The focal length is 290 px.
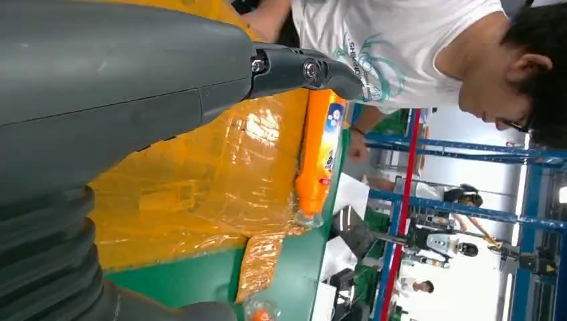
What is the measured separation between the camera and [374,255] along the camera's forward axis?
233.0cm

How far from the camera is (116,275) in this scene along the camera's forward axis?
27.7 centimetres

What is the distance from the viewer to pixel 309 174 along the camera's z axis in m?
0.567
